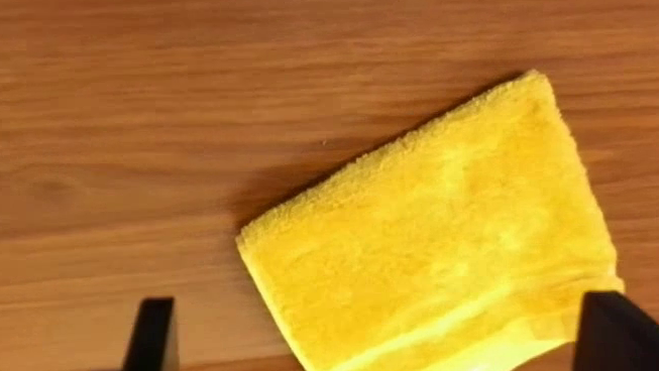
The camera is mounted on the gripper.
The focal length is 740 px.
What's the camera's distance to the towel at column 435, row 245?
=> 41.7cm.
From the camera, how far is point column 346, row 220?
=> 40.2cm.
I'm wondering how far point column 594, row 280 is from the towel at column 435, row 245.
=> 9.0cm.
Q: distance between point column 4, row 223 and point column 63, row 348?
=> 8.8cm.
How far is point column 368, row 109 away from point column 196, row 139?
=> 9.0cm.
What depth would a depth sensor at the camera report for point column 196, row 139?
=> 37.6cm.
